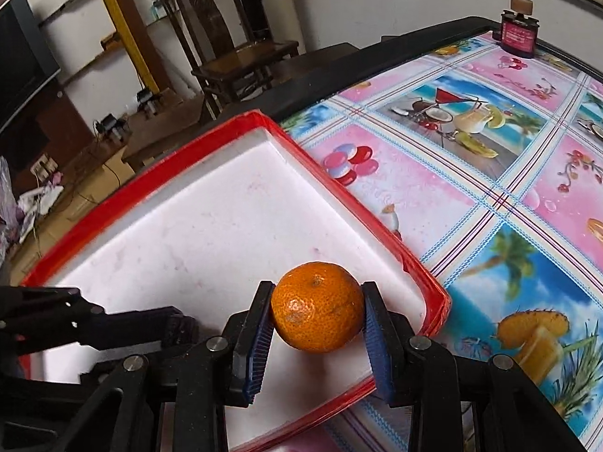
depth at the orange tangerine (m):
0.098
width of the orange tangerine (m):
0.035
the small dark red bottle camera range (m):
0.251
